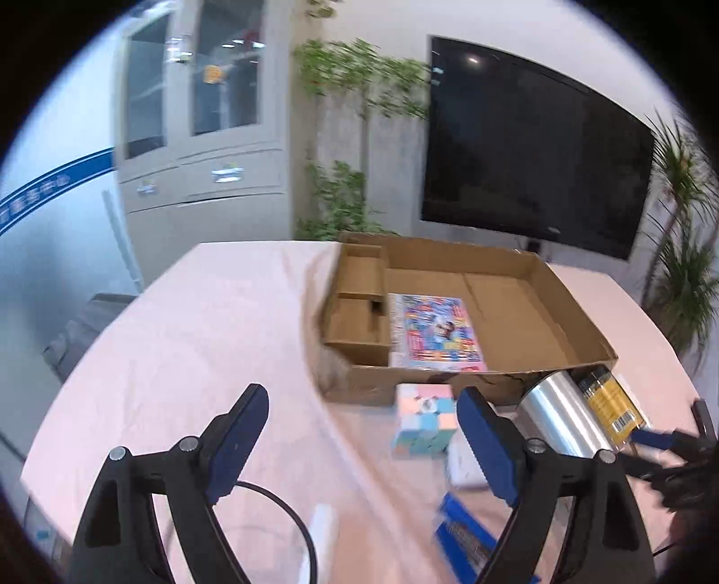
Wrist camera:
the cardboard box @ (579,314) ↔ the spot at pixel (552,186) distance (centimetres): 66.2
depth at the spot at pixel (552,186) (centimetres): 75.5
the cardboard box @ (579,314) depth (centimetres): 38.1
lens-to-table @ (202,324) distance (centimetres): 42.3
